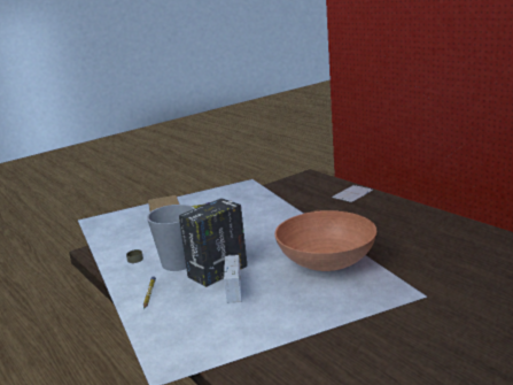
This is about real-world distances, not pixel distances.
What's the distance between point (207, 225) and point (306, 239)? 22.3 centimeters
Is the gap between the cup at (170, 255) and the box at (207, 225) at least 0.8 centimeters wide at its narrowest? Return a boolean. true
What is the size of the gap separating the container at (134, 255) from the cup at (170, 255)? 4.3 centimeters
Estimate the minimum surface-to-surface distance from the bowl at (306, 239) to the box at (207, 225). 5.4 centimeters
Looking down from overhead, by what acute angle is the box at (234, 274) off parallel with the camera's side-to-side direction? 88 degrees
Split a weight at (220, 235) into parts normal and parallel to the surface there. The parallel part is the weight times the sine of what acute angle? 90 degrees
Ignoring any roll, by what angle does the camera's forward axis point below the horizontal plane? 21 degrees
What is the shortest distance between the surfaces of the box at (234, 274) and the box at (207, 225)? 0.7 centimeters
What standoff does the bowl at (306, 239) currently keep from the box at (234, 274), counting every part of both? 7.2 centimeters
